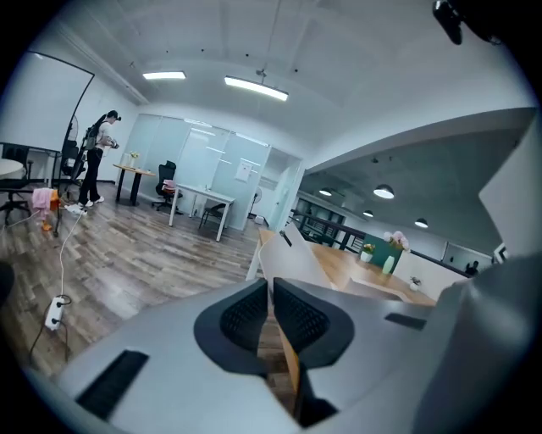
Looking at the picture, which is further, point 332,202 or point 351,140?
point 332,202

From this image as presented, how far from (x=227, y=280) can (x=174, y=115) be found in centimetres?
432.6

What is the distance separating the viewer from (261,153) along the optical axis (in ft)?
10.178

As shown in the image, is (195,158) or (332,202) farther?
(332,202)

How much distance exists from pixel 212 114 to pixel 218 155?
1223mm

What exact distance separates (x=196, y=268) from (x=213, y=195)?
127.2cm

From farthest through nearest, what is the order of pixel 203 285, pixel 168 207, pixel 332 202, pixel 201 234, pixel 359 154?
pixel 332 202 → pixel 168 207 → pixel 201 234 → pixel 359 154 → pixel 203 285

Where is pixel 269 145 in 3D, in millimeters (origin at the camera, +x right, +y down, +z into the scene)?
(-13, -1850, 3080)

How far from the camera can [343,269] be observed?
57.1cm

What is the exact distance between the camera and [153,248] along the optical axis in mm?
1194

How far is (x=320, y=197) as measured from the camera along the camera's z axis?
5438mm

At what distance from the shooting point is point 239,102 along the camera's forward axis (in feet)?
8.817

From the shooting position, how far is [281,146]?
3.108 m

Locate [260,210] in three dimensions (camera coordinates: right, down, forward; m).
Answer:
(-0.422, -0.237, 5.439)

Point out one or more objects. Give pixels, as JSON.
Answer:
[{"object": "person", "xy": [102, 140]}]

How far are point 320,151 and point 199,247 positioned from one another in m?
3.268

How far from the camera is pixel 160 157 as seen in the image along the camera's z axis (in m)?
2.644

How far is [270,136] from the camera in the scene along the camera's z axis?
3.027 meters
